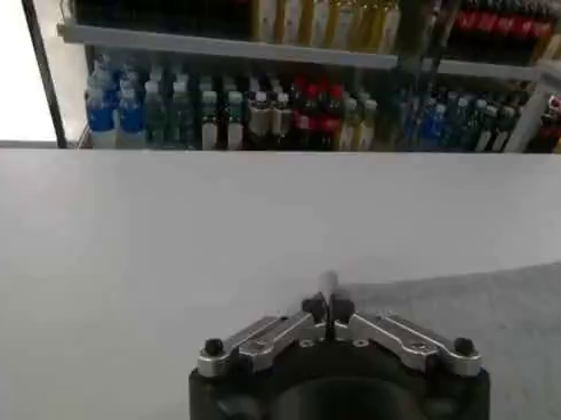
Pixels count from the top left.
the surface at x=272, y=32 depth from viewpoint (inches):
40
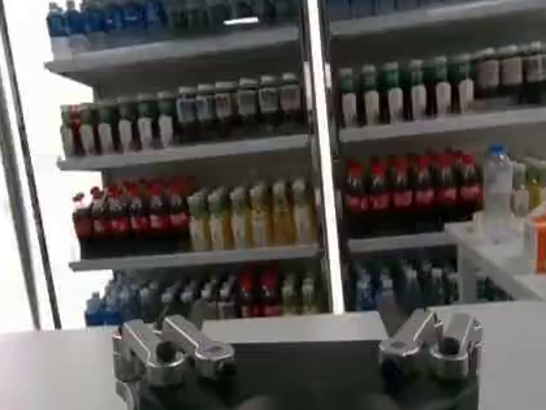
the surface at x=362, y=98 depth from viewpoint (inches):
56
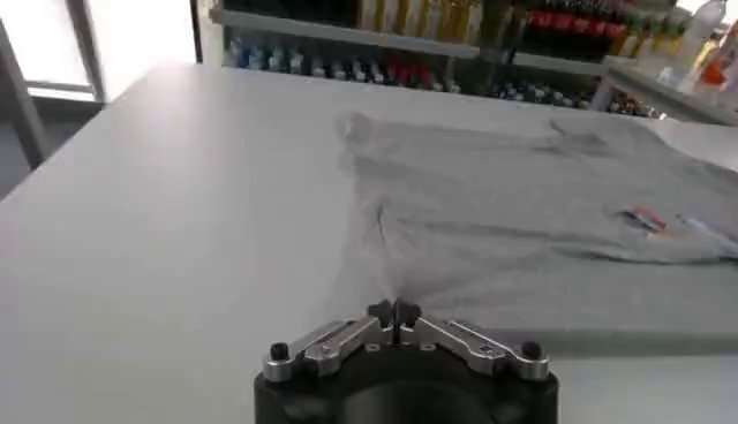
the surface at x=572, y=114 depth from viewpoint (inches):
26
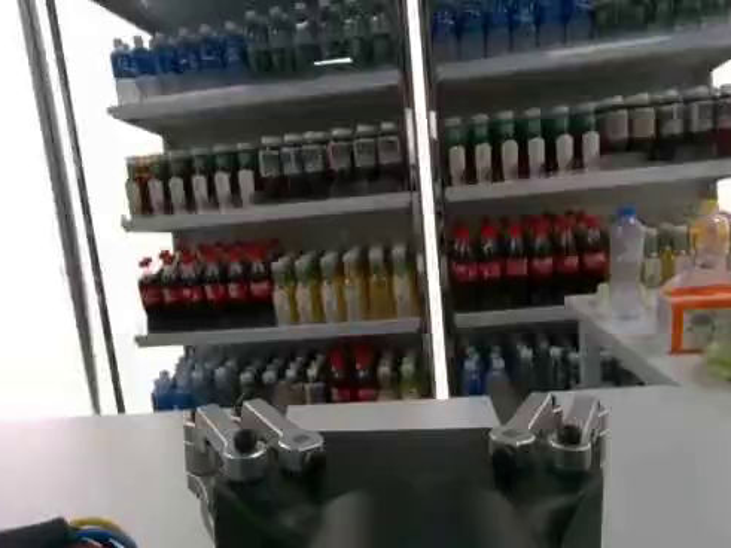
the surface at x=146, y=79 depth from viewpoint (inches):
60
